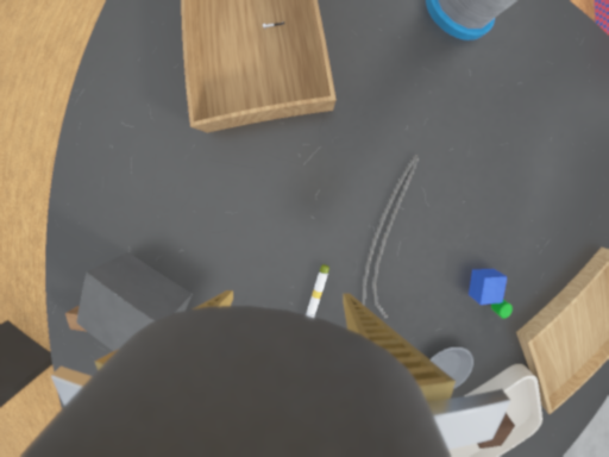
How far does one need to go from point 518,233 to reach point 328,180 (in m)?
0.257

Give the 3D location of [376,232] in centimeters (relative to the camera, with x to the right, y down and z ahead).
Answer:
(8.0, 0.5, 33.2)

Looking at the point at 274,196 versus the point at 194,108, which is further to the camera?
the point at 274,196

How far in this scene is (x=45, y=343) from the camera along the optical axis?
112.2 cm

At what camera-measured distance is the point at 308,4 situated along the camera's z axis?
28.8cm

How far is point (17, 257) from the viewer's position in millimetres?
1042

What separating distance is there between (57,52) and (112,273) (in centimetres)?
131.7

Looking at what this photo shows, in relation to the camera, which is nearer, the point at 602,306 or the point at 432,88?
the point at 432,88

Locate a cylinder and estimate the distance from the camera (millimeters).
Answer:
[502,308], 320 millimeters

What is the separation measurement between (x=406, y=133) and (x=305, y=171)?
0.121 m

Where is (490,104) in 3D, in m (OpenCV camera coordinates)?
(0.226, -0.151, 0.303)

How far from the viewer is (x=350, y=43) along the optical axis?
0.299 m

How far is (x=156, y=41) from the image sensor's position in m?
0.303

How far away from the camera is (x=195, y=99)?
0.281 m

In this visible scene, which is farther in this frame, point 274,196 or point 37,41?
point 37,41

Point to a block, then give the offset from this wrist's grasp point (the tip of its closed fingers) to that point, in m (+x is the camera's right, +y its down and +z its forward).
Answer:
(487,286), offset (0.221, 0.035, 0.165)

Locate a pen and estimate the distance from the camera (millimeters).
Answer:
(318, 289), 340 millimeters

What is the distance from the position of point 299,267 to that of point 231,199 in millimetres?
109

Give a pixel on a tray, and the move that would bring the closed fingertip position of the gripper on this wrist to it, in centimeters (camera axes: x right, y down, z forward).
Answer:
(253, 61), offset (-4.8, -21.9, 16.1)

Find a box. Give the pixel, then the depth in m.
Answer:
(126, 299), 0.272 m

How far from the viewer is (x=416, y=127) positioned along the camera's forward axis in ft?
1.028

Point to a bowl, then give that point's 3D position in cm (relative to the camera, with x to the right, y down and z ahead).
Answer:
(454,363), at (20.9, 18.7, 36.0)

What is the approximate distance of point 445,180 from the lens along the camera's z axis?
12.68 inches
